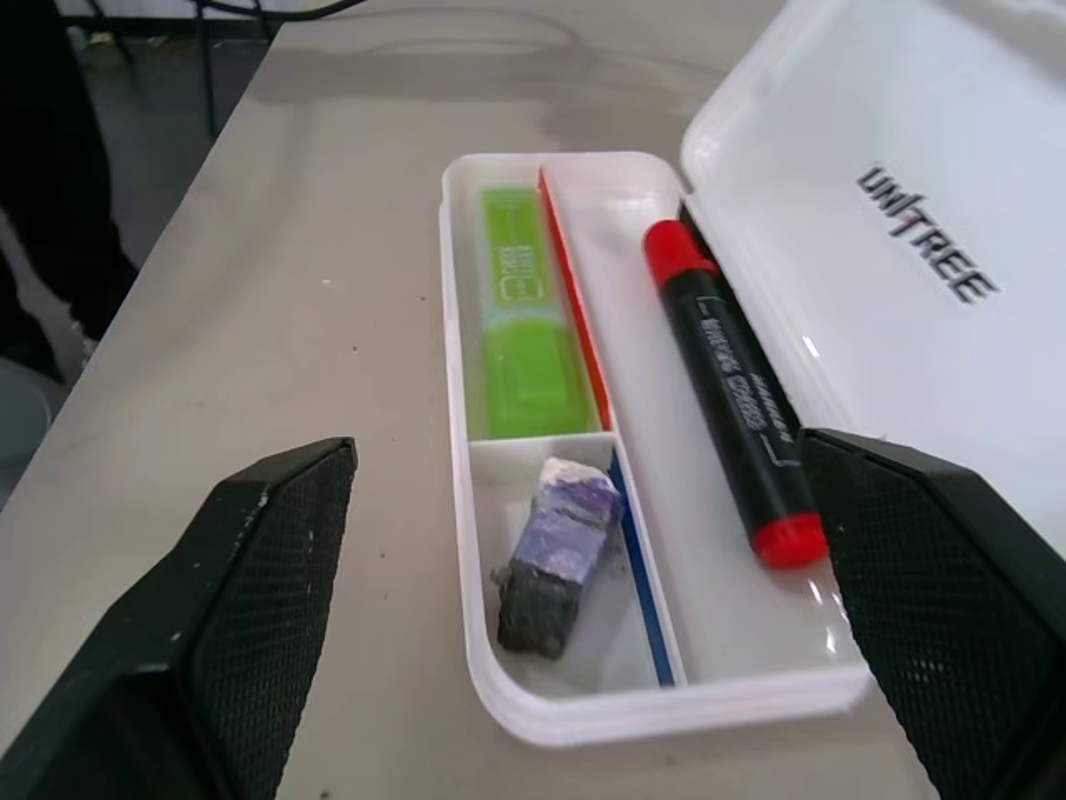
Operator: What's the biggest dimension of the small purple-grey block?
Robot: It comes to about 4.4 cm.
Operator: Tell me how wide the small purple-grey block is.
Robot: Just about 1.8 cm.
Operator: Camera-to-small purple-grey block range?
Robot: I'd estimate 14.0 cm.
